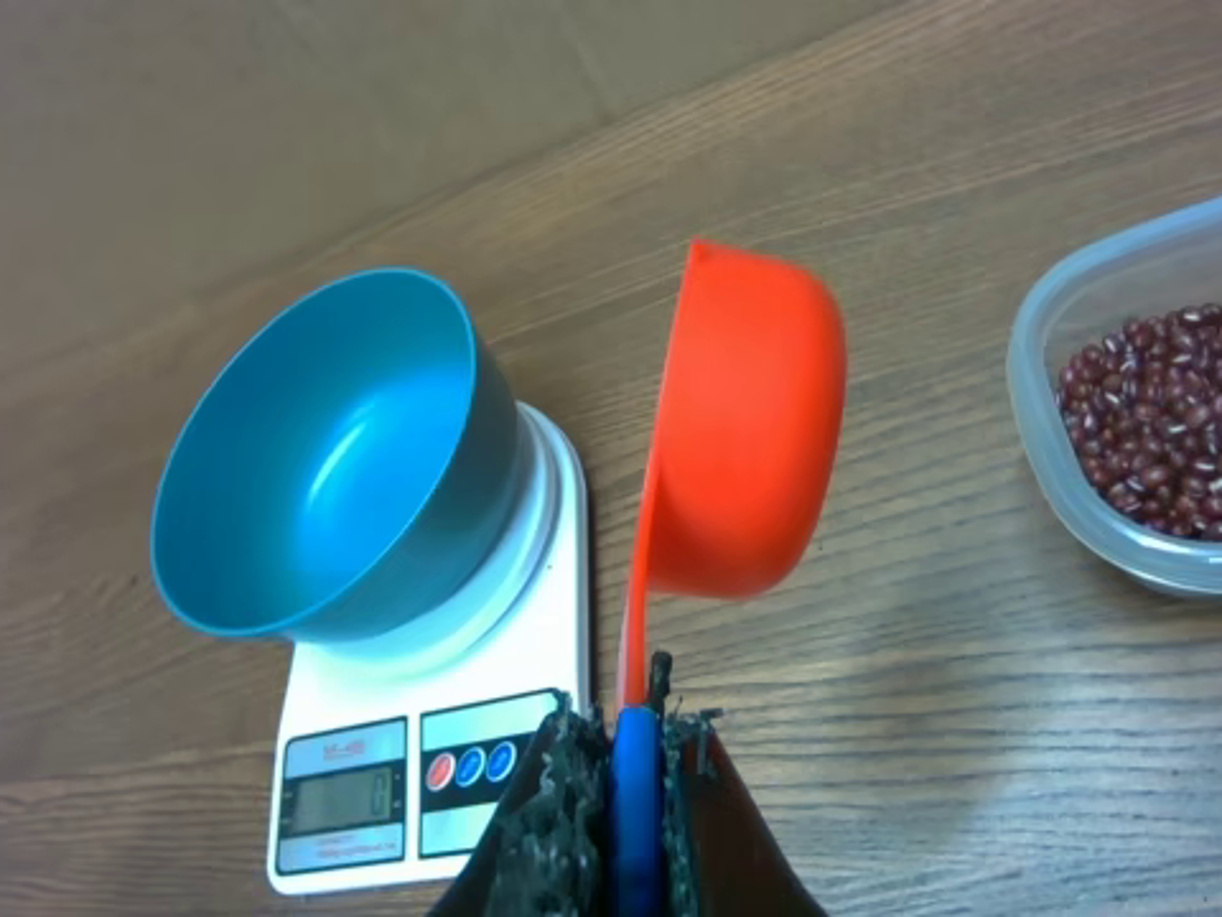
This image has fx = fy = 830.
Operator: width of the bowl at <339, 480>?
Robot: 16.6 cm
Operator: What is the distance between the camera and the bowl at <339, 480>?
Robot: 40.6 cm
